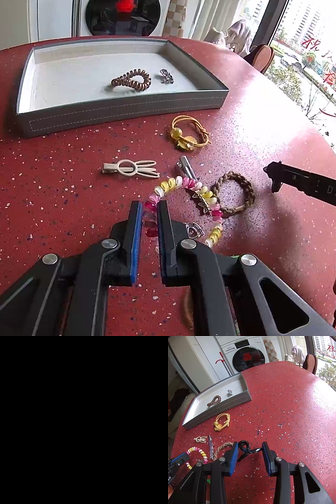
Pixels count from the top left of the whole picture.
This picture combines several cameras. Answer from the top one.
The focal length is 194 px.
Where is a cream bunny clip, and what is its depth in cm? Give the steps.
Pixel: (130, 168)
Edges: (102, 167), (155, 169)
Apparent size = sqrt((155 - 102)^2 + (169 - 167)^2) = 53 px
Real size ≈ 5.3 cm
Depth = focal length * real size / apparent size = 194 * 5.3 / 53 = 19.4 cm
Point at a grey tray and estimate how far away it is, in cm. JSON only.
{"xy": [116, 115], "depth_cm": 22.2}
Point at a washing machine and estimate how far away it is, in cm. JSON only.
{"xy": [126, 2], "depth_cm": 92.3}
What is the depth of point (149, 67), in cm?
33.0
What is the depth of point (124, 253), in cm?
7.2
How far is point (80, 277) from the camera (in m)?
0.05
